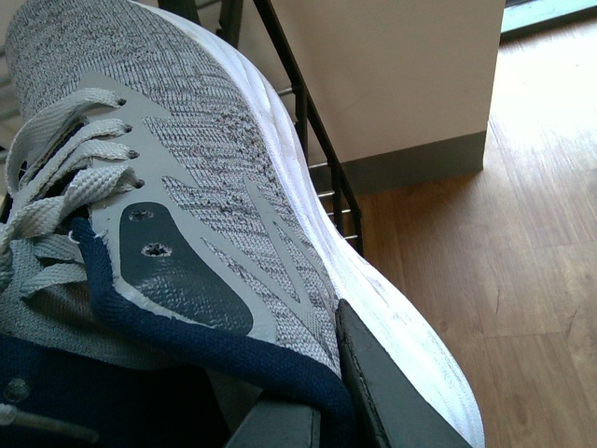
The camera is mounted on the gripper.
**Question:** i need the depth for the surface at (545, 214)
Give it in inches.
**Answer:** Depth: 23.9 in.

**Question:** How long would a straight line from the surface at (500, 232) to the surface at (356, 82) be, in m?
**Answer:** My estimate is 0.349 m.

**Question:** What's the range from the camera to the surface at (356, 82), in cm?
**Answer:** Close to 50.3 cm.

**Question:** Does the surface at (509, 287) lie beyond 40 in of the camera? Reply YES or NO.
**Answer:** NO

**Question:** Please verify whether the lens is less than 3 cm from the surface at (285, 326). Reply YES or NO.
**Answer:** NO

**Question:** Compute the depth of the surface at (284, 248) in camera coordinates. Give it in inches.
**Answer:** Roughly 3.5 in.

